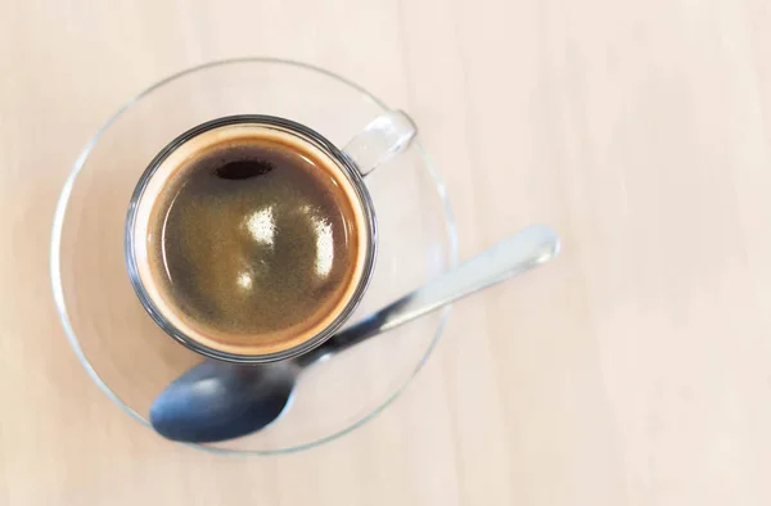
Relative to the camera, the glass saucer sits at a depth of 0.346 meters.
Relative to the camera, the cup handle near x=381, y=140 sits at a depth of 0.341 meters.
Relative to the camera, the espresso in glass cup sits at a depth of 0.356 meters.
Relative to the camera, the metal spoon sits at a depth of 0.347 meters.
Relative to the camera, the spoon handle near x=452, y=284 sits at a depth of 0.346 meters.
